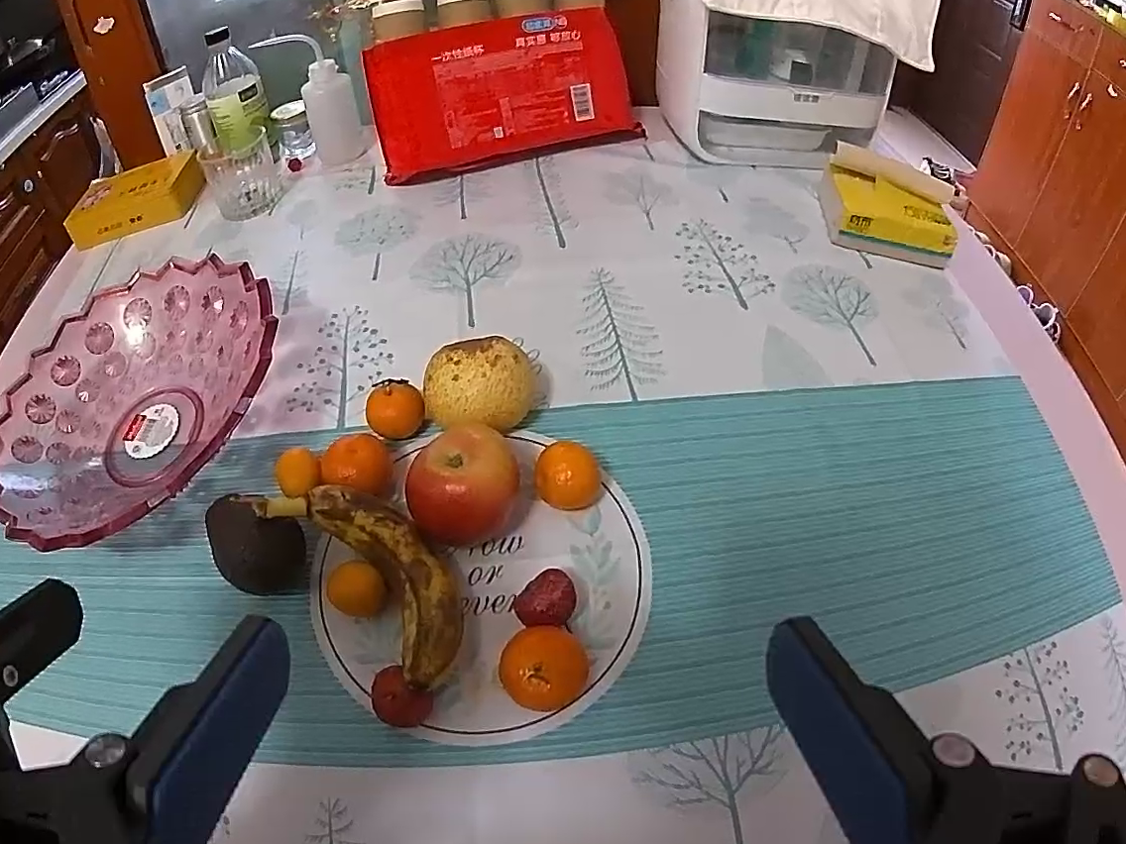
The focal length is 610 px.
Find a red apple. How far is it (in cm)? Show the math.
Location: (463, 481)
Edges: (462, 423), (462, 546)
Size in pixels = 546 - 423 = 123 px
Real size ≈ 7.0 cm
Depth = focal length · real size / size in pixels = 610 · 7.0 / 123 = 34.7 cm
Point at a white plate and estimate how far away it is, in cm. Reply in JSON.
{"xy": [605, 561], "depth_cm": 35.4}
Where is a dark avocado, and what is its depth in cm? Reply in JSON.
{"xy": [255, 543], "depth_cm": 31.0}
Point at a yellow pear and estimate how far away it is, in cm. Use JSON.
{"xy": [478, 382], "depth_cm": 36.7}
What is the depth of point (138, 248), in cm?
59.1
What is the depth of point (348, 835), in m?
0.265
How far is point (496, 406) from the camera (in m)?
0.373
